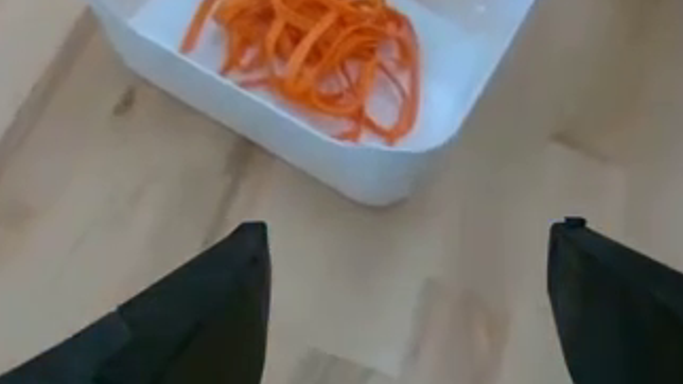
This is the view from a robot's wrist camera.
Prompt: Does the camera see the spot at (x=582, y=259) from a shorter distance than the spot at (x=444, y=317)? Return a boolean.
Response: True

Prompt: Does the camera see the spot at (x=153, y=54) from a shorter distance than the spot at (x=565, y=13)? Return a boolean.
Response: True

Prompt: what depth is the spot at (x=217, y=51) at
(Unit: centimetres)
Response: Estimated at 36.3 cm.

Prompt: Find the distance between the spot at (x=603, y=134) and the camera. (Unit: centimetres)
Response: I'd say 36.6 cm.

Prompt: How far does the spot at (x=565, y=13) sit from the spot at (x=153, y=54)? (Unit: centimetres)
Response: Roughly 23.7 cm.

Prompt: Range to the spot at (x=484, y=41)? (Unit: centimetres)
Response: 37.3 cm from the camera.

